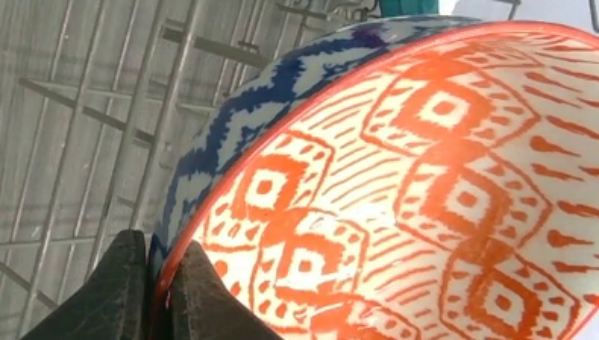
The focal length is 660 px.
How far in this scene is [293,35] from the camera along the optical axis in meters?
0.67

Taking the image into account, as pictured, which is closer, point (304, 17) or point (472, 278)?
point (472, 278)

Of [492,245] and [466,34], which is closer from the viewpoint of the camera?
[466,34]

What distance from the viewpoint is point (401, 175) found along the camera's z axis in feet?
0.61

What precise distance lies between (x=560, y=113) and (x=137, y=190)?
1.407 ft

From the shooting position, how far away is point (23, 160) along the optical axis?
427 millimetres

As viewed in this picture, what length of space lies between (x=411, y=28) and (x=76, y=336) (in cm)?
8.0

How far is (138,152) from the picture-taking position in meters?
0.53

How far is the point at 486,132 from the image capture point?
175 mm

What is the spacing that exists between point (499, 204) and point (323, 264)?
49mm

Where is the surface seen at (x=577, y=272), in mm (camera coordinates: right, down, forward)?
(67, 25, 178)

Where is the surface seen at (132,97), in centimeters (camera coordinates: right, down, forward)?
(-12.4, -5.4, 47.5)

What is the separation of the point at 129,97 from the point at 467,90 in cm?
37.4

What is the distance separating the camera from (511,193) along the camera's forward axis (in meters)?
0.18

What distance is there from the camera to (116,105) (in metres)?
0.49

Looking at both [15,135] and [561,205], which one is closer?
[561,205]

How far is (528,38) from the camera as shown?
136mm

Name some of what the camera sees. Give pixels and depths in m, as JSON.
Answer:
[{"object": "red-patterned bowl", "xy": [432, 185], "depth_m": 0.188}]
